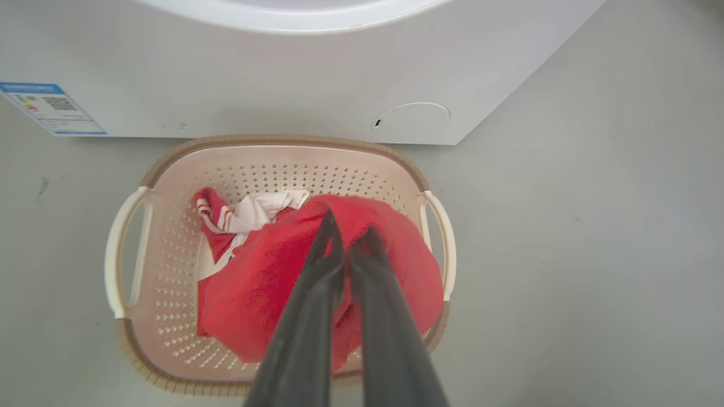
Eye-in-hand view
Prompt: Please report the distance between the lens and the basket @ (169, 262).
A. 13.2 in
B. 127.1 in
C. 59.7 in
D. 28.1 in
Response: A.

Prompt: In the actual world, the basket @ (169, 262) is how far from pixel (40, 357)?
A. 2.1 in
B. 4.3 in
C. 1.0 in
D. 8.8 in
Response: D.

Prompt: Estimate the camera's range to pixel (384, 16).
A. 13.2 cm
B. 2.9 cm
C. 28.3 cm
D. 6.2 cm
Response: C.

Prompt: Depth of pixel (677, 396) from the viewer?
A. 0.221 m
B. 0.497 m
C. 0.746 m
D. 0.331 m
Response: B.

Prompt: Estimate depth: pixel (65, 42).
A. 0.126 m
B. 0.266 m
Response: B.

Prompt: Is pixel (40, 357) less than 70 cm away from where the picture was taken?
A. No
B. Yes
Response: B.

